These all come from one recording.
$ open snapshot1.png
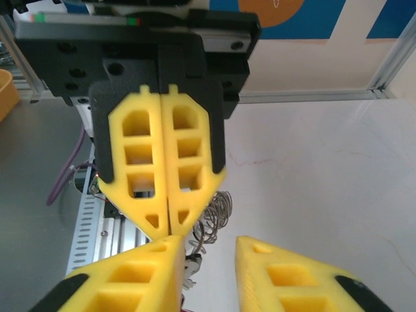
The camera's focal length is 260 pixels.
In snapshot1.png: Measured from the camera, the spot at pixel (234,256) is 44.7 centimetres away.
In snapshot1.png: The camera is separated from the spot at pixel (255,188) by 53.4 centimetres.
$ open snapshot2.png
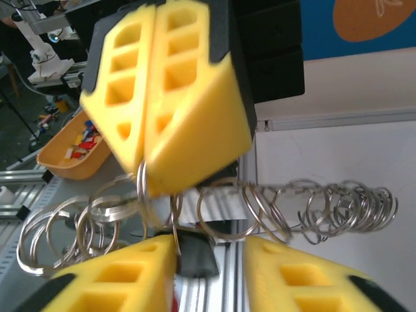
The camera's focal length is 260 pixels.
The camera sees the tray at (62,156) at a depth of 71.0 centimetres.
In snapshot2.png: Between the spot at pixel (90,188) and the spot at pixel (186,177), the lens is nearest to the spot at pixel (186,177).
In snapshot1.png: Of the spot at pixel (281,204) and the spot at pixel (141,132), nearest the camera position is the spot at pixel (141,132).
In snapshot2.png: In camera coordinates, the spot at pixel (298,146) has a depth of 60.2 centimetres.
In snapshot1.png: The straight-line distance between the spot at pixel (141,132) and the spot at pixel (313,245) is 45.7 centimetres.
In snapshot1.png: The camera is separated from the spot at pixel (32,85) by 66.5 centimetres.
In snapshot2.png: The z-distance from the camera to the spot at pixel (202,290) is 42.3 centimetres.
